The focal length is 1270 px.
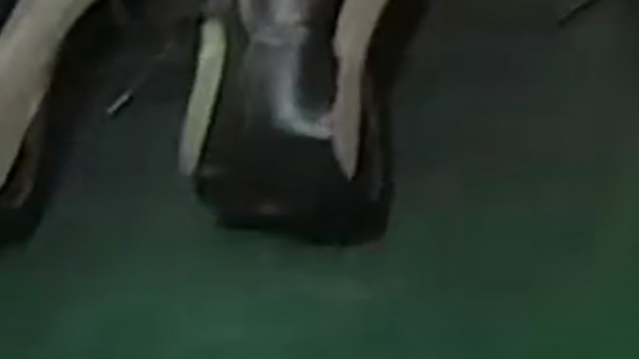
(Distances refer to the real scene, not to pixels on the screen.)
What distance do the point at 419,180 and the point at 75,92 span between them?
19.7cm

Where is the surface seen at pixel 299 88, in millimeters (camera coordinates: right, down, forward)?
(-9, -44, 619)

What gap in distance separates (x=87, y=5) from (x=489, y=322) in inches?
11.07

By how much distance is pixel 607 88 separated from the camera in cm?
68.7

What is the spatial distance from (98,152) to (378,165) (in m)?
0.160

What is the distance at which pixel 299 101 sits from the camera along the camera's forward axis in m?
0.616

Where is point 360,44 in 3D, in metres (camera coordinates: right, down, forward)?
(0.021, -0.068, 0.642)

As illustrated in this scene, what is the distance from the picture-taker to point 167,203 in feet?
2.254

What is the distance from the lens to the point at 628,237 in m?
0.650

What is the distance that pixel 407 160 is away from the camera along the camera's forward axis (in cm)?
68.7

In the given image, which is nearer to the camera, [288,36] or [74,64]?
[288,36]

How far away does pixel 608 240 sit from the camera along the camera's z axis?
652 mm

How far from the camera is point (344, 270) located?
2.173 ft

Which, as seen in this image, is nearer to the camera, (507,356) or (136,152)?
(507,356)

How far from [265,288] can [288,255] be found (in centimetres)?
2.1

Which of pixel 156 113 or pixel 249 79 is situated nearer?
pixel 249 79

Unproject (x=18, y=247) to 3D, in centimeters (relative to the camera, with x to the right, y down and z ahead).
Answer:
(-15.6, 3.5, 69.0)

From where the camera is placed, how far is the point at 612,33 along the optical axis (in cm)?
70.1

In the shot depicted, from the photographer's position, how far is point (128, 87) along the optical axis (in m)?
0.714

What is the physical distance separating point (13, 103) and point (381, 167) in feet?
0.617

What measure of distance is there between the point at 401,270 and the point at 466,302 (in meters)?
0.039
